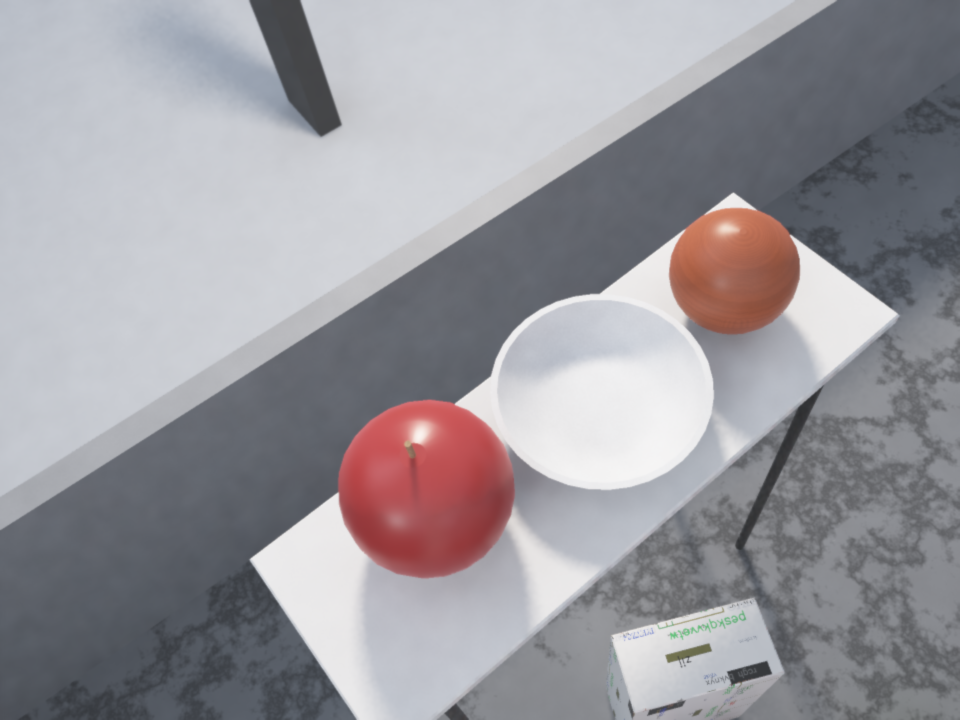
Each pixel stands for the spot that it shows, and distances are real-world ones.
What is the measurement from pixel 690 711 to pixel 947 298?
0.45 m

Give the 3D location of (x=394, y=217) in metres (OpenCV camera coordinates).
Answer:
(-0.186, -0.309, 1.878)

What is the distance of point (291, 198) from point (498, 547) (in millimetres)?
1689

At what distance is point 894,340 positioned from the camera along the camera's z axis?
733 millimetres

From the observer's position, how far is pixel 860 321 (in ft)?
1.32

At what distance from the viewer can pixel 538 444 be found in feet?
1.24

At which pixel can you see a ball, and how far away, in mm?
(734, 270), 361 mm

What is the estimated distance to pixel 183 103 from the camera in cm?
213.5

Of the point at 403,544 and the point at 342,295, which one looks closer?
the point at 403,544

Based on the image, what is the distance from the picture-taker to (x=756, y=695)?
517mm

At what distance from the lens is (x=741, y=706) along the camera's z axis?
21.58 inches

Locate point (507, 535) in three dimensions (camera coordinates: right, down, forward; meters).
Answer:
(0.012, 0.075, 0.368)

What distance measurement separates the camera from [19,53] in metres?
2.30

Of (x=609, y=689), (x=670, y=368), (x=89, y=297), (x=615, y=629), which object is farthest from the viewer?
(x=89, y=297)

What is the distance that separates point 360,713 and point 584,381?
17.0 cm

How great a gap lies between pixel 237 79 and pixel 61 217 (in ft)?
1.78

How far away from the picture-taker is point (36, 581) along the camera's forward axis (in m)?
0.55

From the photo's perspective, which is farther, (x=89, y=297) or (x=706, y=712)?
(x=89, y=297)
